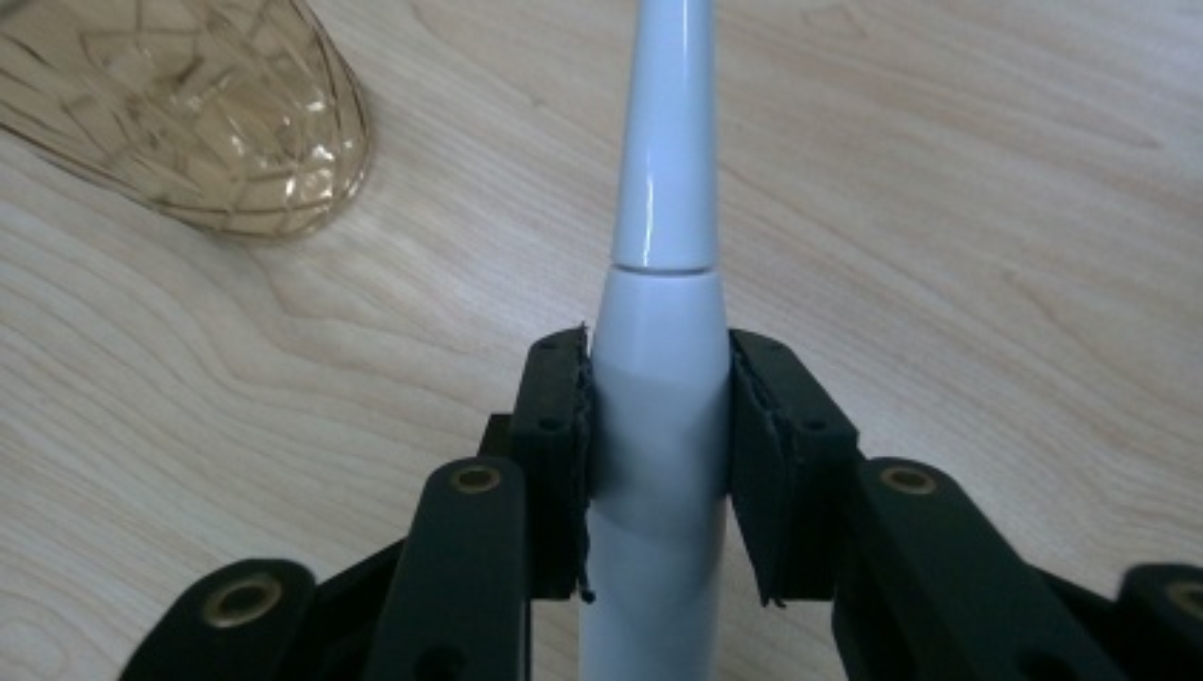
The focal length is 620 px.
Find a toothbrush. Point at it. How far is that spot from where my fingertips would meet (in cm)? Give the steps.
Where the fingertips would meet: at (648, 387), depth ≈ 11.2 cm
Toothbrush: at (662, 353), depth ≈ 8.8 cm
Forward = object depth - fingertip depth = 8.8 - 11.2 = -2.4 cm
Right of the fingertips ≈ 0.0 cm
Down from the fingertips ≈ -0.7 cm
Straight-line distance = √(forward² + right² + down²) = √((-2.4)² + 0.0² + (-0.7)²) = 2.5 cm
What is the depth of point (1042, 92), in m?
0.188
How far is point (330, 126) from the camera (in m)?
0.175
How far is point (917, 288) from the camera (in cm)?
18.0
